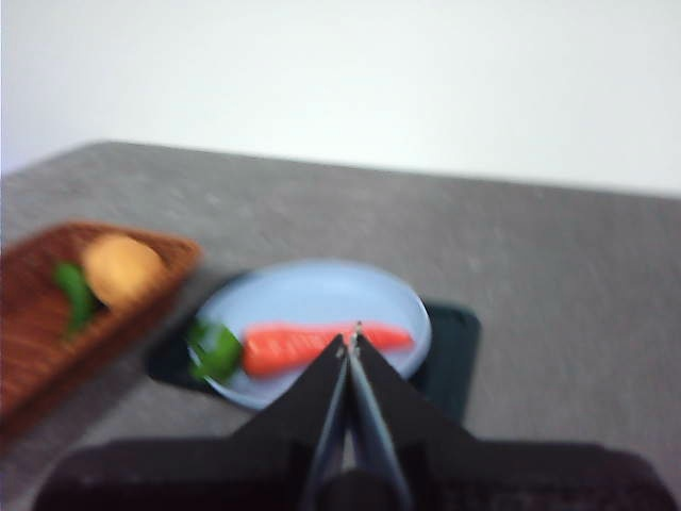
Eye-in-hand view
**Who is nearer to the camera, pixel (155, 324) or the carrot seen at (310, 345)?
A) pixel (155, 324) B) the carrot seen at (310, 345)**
B)

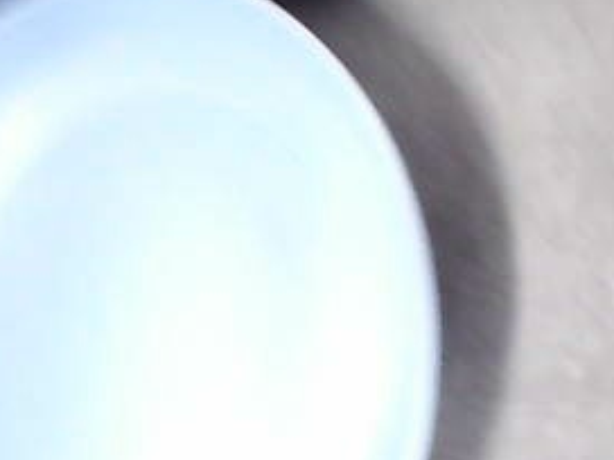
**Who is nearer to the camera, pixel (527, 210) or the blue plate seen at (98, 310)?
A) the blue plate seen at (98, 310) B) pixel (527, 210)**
B)

